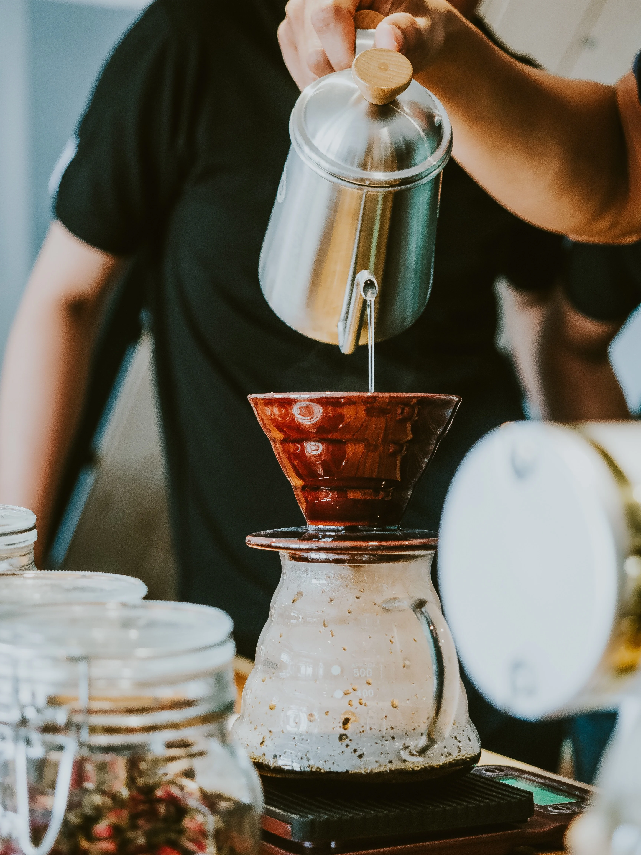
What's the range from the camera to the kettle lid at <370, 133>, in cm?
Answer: Its depth is about 69.8 centimetres.
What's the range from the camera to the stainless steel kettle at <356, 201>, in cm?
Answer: Its depth is about 72.1 centimetres.
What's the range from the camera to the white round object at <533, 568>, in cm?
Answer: Its depth is about 47.0 centimetres.
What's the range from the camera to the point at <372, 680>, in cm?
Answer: Its depth is about 62.6 centimetres.
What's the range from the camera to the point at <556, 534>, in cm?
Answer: Its depth is about 46.0 centimetres.
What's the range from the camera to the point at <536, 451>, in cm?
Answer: Its depth is about 46.7 centimetres.
